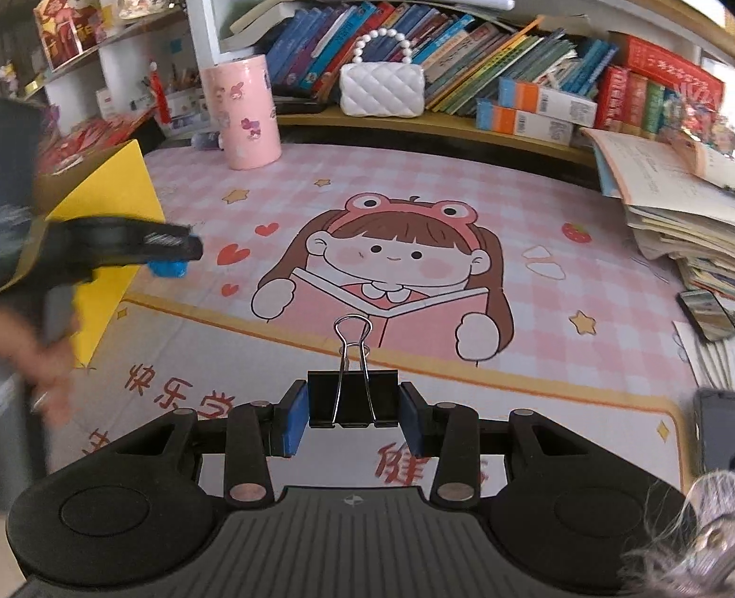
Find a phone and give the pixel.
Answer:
(706,315)

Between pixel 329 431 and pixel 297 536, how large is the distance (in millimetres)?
162

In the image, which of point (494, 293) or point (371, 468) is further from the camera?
point (494, 293)

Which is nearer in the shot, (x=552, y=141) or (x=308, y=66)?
(x=552, y=141)

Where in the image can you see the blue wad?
(167,267)

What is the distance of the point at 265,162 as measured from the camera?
0.47 meters

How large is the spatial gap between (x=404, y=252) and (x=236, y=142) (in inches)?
12.07

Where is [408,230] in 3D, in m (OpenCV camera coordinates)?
(0.041, -0.068, 0.344)

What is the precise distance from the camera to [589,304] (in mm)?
265

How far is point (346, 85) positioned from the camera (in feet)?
1.51

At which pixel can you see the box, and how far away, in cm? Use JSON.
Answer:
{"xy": [115, 187], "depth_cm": 26.8}

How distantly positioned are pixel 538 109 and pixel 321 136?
1.138 feet

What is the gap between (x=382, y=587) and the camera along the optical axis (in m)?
0.04

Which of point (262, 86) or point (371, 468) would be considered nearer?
point (371, 468)

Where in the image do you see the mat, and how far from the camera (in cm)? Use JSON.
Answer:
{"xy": [529, 322], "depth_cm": 25.5}

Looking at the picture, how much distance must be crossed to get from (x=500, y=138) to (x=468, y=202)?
0.16 metres

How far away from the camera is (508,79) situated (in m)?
0.40

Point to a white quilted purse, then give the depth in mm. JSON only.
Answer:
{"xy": [382, 88], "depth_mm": 456}

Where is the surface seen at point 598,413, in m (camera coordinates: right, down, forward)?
(0.159, 0.076, 0.195)

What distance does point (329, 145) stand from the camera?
0.52 meters

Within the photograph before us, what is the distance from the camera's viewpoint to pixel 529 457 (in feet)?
0.21

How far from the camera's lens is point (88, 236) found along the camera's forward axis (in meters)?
0.12

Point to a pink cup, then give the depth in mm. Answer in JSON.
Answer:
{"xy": [243, 114], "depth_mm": 412}
